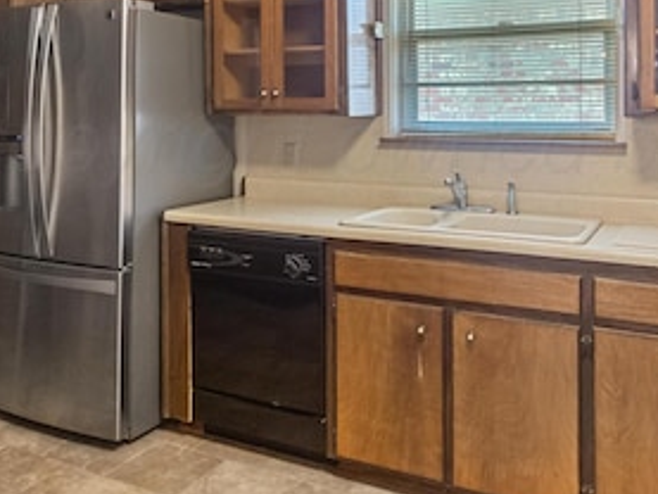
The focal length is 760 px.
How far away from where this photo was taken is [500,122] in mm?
3110

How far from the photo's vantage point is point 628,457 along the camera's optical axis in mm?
2434

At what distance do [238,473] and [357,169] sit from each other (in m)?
1.33

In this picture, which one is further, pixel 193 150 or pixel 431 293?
pixel 193 150

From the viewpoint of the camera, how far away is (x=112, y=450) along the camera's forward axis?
314 centimetres

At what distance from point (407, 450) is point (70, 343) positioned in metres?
1.43

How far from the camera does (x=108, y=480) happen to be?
290cm

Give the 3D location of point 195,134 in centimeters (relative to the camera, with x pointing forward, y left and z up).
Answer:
(334, 60, 51)

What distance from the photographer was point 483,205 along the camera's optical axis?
10.1ft

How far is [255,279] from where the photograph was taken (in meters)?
2.96

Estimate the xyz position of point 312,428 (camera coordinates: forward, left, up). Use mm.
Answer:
(2965, 68, -668)

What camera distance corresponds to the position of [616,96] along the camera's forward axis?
113 inches

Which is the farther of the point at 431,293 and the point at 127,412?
the point at 127,412

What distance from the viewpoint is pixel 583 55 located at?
2931mm

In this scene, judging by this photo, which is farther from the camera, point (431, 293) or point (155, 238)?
point (155, 238)

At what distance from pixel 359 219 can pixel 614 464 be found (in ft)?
3.81

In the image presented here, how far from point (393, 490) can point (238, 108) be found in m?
1.65

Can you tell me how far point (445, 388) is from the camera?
8.79 ft

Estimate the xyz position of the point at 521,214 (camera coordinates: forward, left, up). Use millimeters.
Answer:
(2973, -738, 134)

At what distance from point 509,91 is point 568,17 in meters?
0.37

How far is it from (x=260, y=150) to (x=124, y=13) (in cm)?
96
